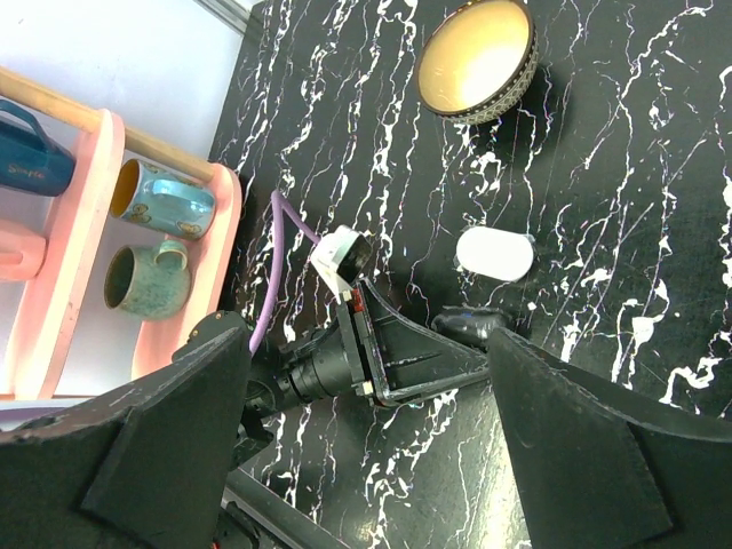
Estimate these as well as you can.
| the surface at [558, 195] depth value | 14.5 inches |
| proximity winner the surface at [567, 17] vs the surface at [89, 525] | The surface at [89, 525] |
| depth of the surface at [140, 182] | 22.0 inches |
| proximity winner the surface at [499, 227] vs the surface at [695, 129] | The surface at [695, 129] |
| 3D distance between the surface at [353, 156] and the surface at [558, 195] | 10.0 inches |
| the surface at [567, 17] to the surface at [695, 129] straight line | 6.4 inches |
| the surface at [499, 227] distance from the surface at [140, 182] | 17.4 inches |
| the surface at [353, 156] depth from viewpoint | 21.1 inches |
